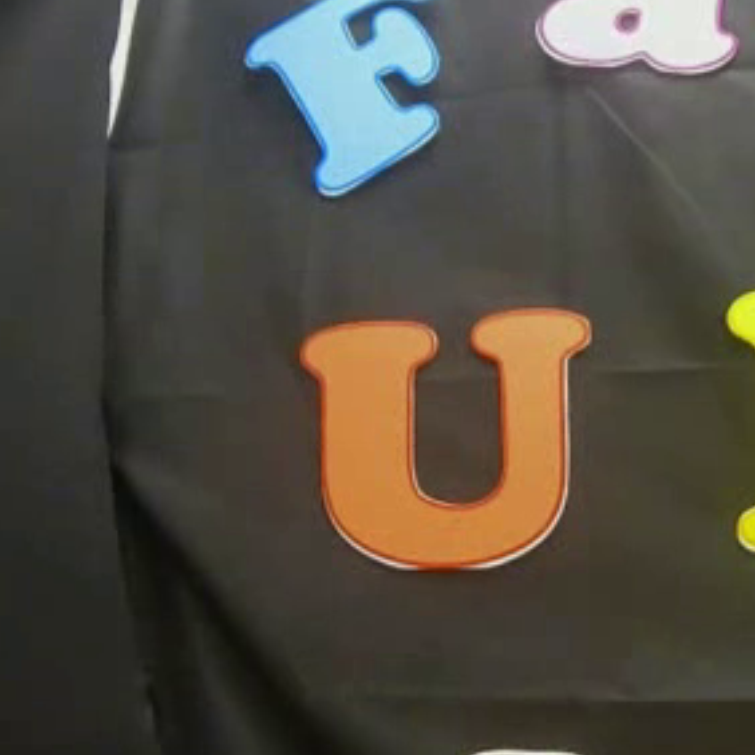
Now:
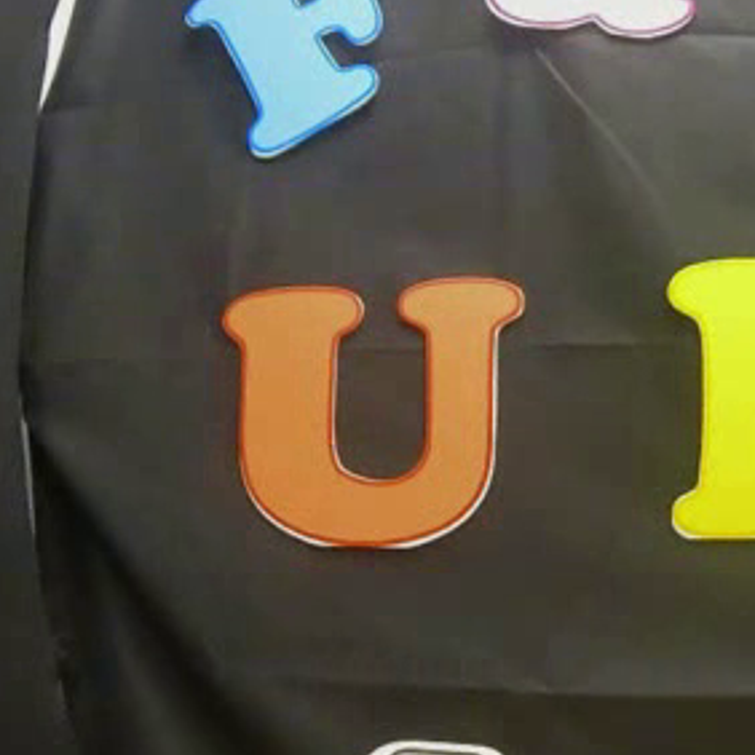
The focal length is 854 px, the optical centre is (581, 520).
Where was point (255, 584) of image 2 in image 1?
[339, 607]
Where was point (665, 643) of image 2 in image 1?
[736, 651]
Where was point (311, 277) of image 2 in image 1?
[385, 311]
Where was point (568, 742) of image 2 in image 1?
[645, 747]
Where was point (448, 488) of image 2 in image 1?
[524, 511]
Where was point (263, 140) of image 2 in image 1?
[330, 179]
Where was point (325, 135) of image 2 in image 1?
[389, 173]
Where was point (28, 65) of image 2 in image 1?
[91, 105]
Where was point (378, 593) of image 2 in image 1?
[460, 611]
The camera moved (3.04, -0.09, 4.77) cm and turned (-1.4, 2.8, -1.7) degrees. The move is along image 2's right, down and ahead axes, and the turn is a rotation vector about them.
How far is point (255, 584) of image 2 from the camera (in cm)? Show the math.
Same point in image 1: (339, 607)
Lens distortion: too large to triangulate
Estimated depth ≈ 81.6 cm
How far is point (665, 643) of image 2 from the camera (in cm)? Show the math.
Same point in image 1: (736, 651)
Lens distortion: too large to triangulate
Estimated depth ≈ 79.0 cm
